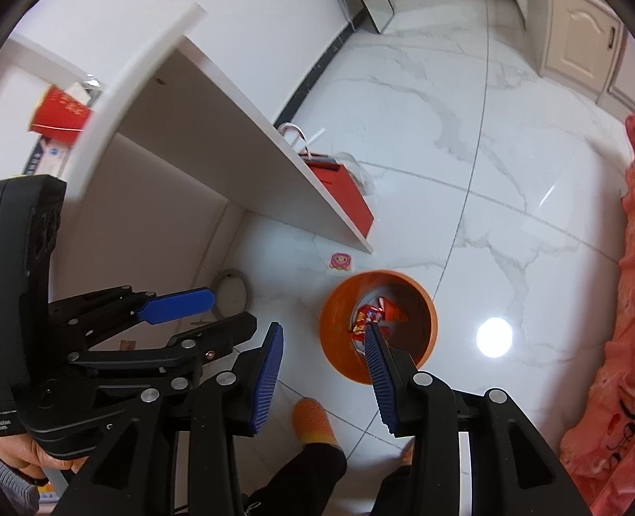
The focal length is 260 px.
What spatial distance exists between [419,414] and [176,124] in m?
0.434

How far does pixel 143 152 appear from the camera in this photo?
60.1 cm

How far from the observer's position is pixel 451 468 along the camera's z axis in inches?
1.55

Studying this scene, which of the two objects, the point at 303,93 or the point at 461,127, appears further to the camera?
the point at 303,93

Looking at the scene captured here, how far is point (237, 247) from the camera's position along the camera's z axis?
0.968m

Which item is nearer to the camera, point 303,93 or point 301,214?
point 301,214

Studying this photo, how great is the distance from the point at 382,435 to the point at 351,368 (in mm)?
294

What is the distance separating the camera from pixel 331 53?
1.053m

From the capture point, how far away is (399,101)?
0.841 metres

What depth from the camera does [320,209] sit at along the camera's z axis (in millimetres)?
533

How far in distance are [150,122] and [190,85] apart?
8.13 inches

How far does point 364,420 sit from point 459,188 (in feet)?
2.439

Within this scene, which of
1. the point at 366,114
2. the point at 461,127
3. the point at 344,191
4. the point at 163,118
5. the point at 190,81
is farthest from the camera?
the point at 366,114

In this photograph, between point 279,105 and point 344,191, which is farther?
point 279,105

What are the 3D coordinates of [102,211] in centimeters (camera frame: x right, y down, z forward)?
(-63.2, -14.2, 55.6)

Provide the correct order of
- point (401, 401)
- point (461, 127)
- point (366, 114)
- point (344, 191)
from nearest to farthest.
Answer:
point (401, 401), point (344, 191), point (461, 127), point (366, 114)

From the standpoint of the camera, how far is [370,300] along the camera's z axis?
2.199 feet

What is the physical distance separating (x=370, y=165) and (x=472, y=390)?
2.489 ft

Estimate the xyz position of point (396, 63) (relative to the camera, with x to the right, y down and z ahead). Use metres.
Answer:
(0.359, -0.903, 0.899)

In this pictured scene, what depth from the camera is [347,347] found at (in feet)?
2.003

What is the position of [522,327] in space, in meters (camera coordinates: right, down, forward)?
(0.542, 0.179, 0.505)

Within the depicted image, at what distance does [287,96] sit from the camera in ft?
3.239

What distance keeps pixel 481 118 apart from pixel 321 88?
72.2 cm
